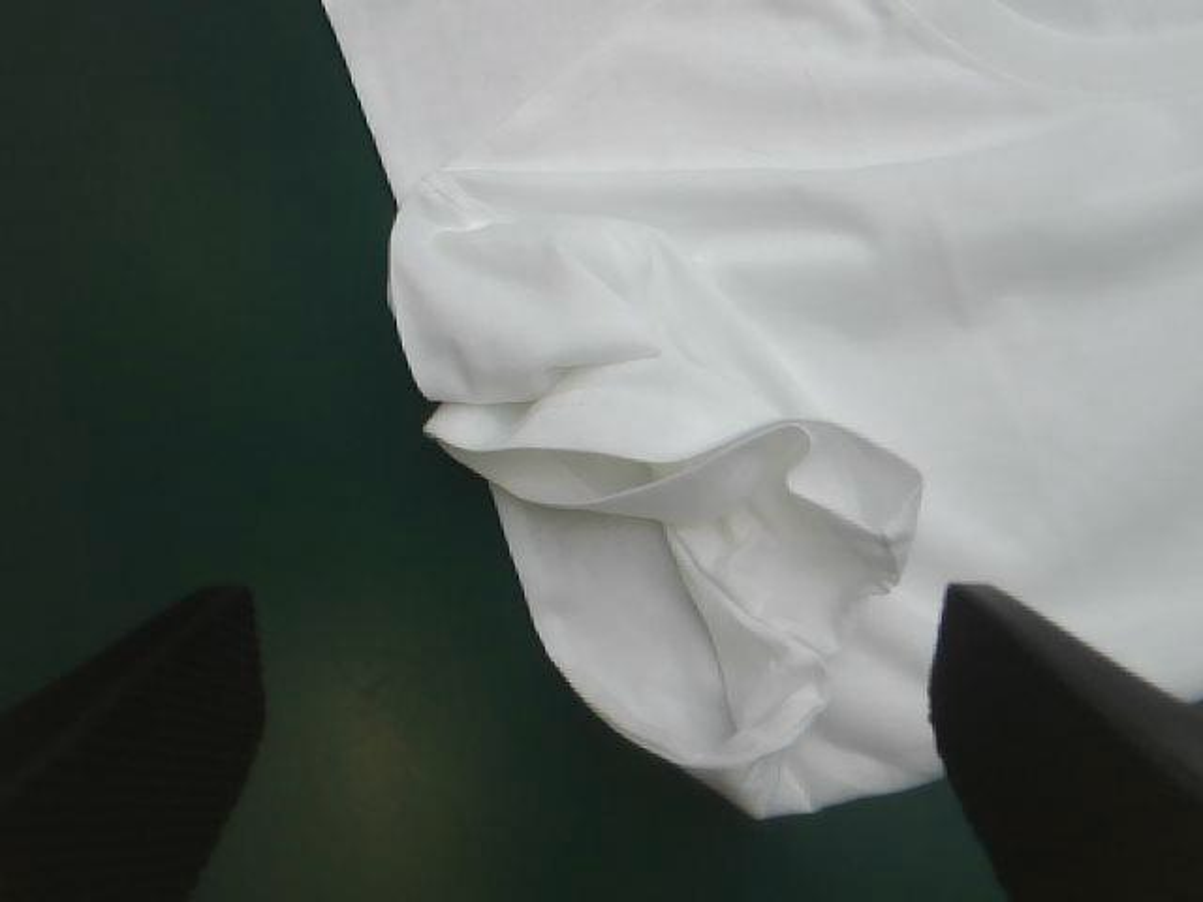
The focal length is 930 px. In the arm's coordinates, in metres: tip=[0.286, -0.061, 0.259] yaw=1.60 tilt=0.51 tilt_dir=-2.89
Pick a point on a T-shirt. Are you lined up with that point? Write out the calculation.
T-shirt: pixel (799, 301)
Going straight down, the gripper lands at: (670, 576)
Offset right in the picture ≈ 0.046 m
Offset up in the picture ≈ 0.087 m
Picture right, in the arm's axes = (cos(yaw), sin(yaw)) = (cos(1.60), sin(1.60)) = (-0.029, 1.000)
Picture up, in the arm's axes = (-sin(yaw), cos(yaw)) = (-1.000, -0.029)
Move = offset right × picture right + offset up × picture up = 0.046 × (-0.029, 1.000) + 0.087 × (-1.000, -0.029) = (-0.088, 0.043) m
Goal = tip + move = (0.286, -0.061) + (-0.088, 0.043) = (0.198, -0.018) m
Length of the move = √((-0.088)² + 0.043²) = 0.098 m
Lined up (within 0.02 m)? 0.098 ≥ 0.02, so no
